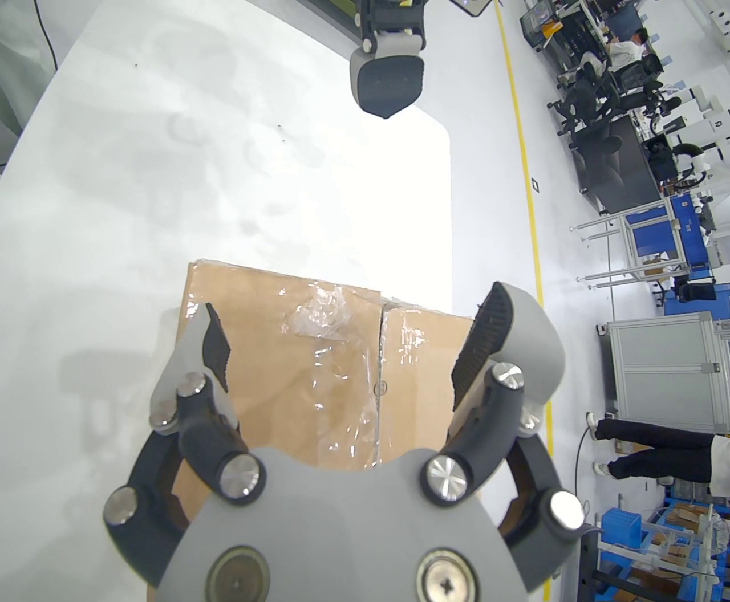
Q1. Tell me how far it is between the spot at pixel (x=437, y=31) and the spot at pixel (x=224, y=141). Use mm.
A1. 2285 millimetres

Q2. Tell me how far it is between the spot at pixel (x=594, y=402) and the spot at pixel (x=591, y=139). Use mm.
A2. 2601 millimetres

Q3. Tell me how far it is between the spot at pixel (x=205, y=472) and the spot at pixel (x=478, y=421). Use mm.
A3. 66 millimetres

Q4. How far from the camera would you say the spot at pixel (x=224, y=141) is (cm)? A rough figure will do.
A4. It's roughly 33 centimetres from the lens.

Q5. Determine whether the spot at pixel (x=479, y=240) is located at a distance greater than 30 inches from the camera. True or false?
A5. true

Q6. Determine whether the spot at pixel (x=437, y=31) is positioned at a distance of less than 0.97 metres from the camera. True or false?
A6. false

